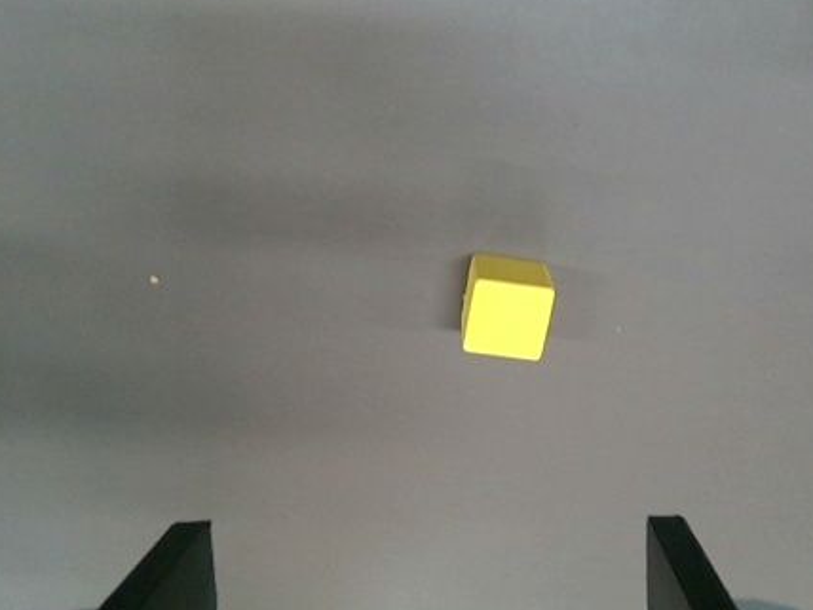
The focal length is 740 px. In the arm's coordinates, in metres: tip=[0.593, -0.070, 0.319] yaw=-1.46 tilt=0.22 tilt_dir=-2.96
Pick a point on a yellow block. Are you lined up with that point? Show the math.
Yellow block: at (510, 293)
Going straight down, the gripper lands at: (448, 188)
Error right in the picture ≈ 0.036 m
Error up in the picture ≈ -0.054 m
Picture right, in the arm's axes = (cos(yaw), sin(yaw)) = (cos(-1.46), sin(-1.46)) = (0.111, -0.994)
Picture up, in the arm's axes = (-sin(yaw), cos(yaw)) = (0.994, 0.111)
Move = error right × picture right + error up × picture up = 0.036 × (0.111, -0.994) + (-0.054) × (0.994, 0.111) = (-0.050, -0.042) m
Target = tip + move = (0.593, -0.070) + (-0.050, -0.042) = (0.543, -0.112) m
Length of the move = √((-0.050)² + (-0.042)²) = 0.065 m
Lined up (within 0.02 m)? 0.065 ≥ 0.02, so no
